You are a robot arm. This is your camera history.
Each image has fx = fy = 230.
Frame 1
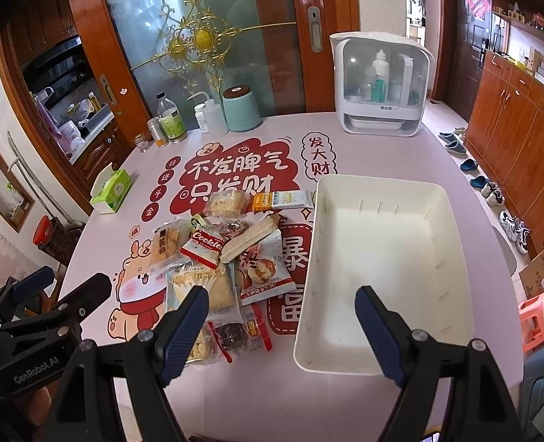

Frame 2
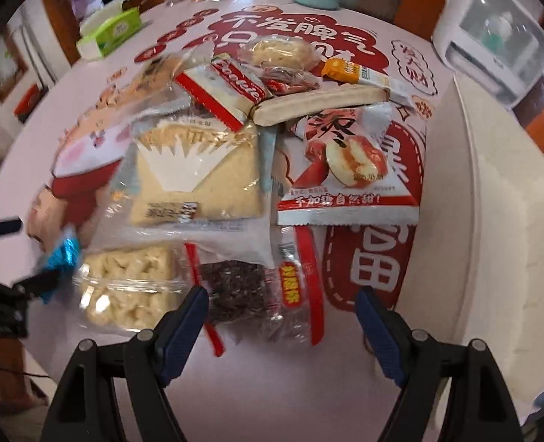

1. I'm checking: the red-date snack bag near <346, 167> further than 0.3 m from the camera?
no
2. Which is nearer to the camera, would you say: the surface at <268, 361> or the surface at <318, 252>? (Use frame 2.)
the surface at <268, 361>
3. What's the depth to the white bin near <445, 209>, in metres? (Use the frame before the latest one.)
0.32 m
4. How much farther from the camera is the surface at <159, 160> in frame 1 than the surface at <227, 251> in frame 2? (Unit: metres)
0.55 m
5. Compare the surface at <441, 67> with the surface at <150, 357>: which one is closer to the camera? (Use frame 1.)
the surface at <150, 357>
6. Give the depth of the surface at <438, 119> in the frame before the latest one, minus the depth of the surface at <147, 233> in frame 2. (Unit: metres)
1.73 m
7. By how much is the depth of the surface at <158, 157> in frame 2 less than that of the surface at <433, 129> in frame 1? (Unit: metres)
1.62 m
